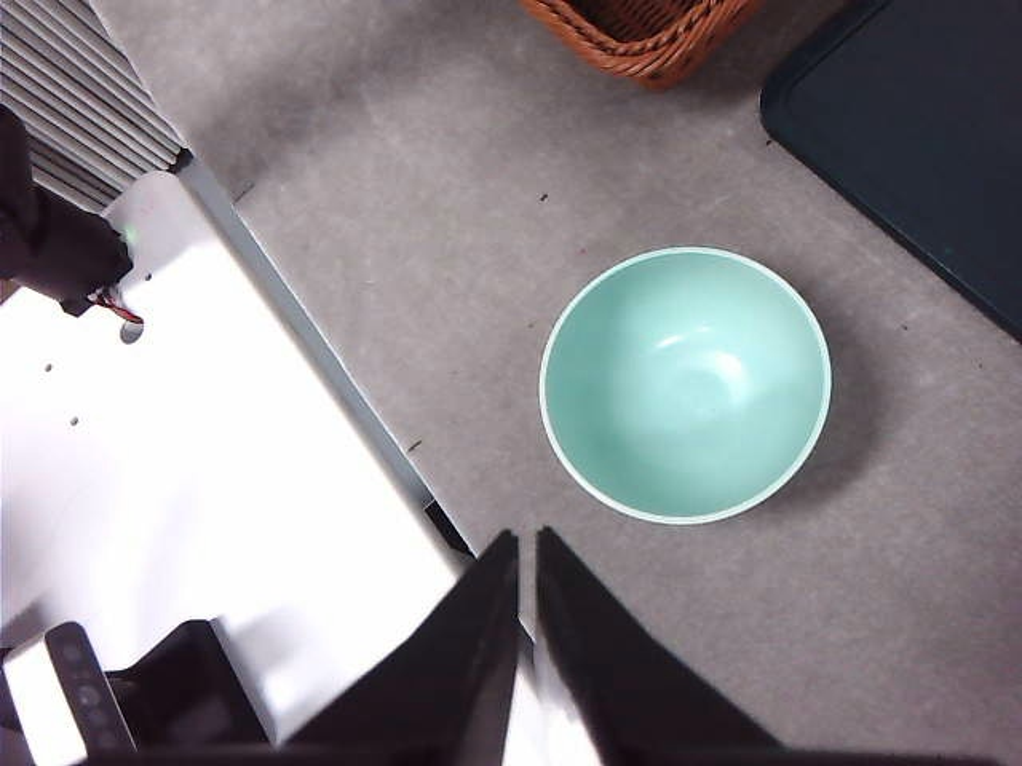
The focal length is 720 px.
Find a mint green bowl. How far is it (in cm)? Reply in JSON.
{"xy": [687, 371], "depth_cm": 35.4}
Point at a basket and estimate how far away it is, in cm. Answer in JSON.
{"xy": [647, 40], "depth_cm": 33.9}
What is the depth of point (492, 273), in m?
0.407
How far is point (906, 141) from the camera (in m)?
0.352
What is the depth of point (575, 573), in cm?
10.3
